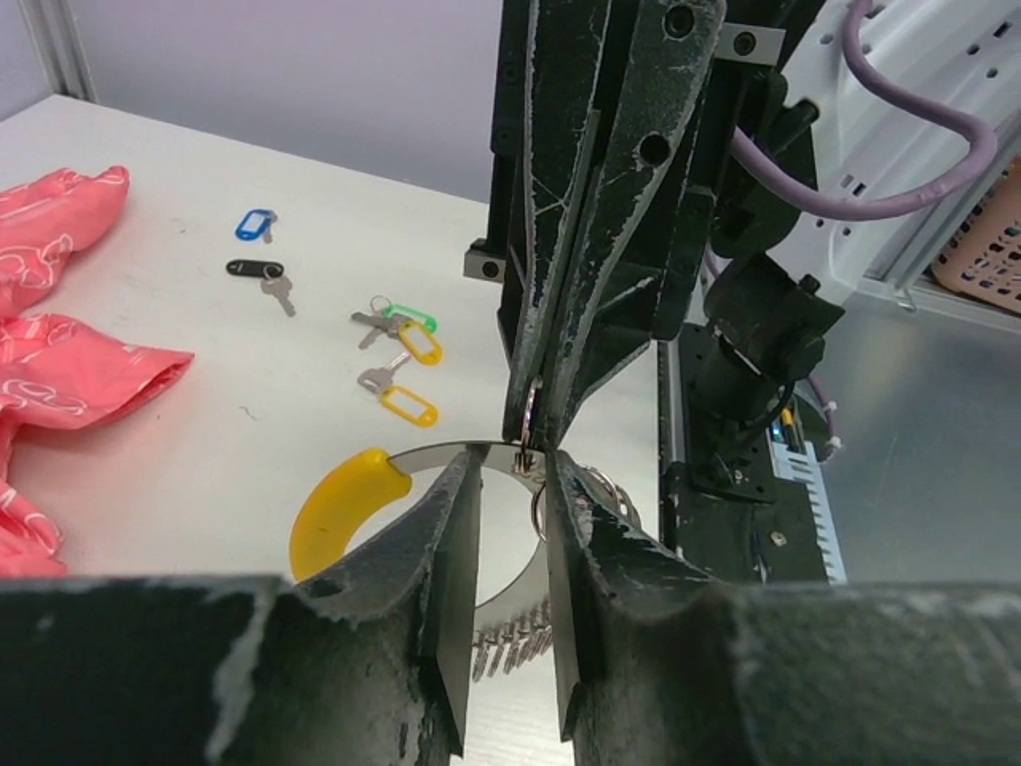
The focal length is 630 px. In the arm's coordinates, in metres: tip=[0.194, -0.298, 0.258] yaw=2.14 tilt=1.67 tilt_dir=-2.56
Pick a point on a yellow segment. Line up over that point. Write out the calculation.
Yellow segment: at (362, 485)
Where the gripper would land: (510, 462)
Offset right in the picture: about -0.036 m
Offset up in the picture: about 0.007 m (measured in the arm's xy plane; from this camera angle, the point appears below the landing spot)
Picture right, in the arm's axes = (cos(yaw), sin(yaw)) = (cos(2.14), sin(2.14)) = (-0.539, 0.842)
Picture up, in the arm's axes = (-sin(yaw), cos(yaw)) = (-0.842, -0.539)
Move = offset right * picture right + offset up * picture up = -0.036 * (-0.539, 0.842) + 0.007 * (-0.842, -0.539) = (0.014, -0.034) m
Target = tip + move = (0.194, -0.298) + (0.014, -0.034) = (0.208, -0.332) m
Length of the move = sqrt(0.014^2 + (-0.034)^2) = 0.037 m
Lined up to begin with (within 0.02 m)? 0.037 >= 0.02, so no
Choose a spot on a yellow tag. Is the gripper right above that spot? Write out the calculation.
Yellow tag: at (399, 399)
Where the gripper would land: (510, 462)
Offset right in the picture: about -0.051 m
Offset up in the picture: about 0.241 m
Picture right, in the arm's axes = (cos(yaw), sin(yaw)) = (cos(2.14), sin(2.14)) = (-0.539, 0.842)
Picture up, in the arm's axes = (-sin(yaw), cos(yaw)) = (-0.842, -0.539)
Move = offset right * picture right + offset up * picture up = -0.051 * (-0.539, 0.842) + 0.241 * (-0.842, -0.539) = (-0.175, -0.173) m
Target = tip + move = (0.194, -0.298) + (-0.175, -0.173) = (0.019, -0.471) m
Length of the move = sqrt((-0.175)^2 + (-0.173)^2) = 0.246 m
Lined up (within 0.02 m)? 0.246 >= 0.02, so no
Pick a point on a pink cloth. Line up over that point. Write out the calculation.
Pink cloth: at (69, 375)
Where the gripper would land: (510, 462)
Offset right in the picture: about -0.248 m
Offset up in the picture: about 0.184 m
Picture right, in the arm's axes = (cos(yaw), sin(yaw)) = (cos(2.14), sin(2.14)) = (-0.539, 0.842)
Picture up, in the arm's axes = (-sin(yaw), cos(yaw)) = (-0.842, -0.539)
Move = offset right * picture right + offset up * picture up = -0.248 * (-0.539, 0.842) + 0.184 * (-0.842, -0.539) = (-0.021, -0.308) m
Target = tip + move = (0.194, -0.298) + (-0.021, -0.308) = (0.173, -0.606) m
Length of the move = sqrt((-0.021)^2 + (-0.308)^2) = 0.309 m
Lined up to begin with (within 0.02 m)? 0.309 >= 0.02, so no
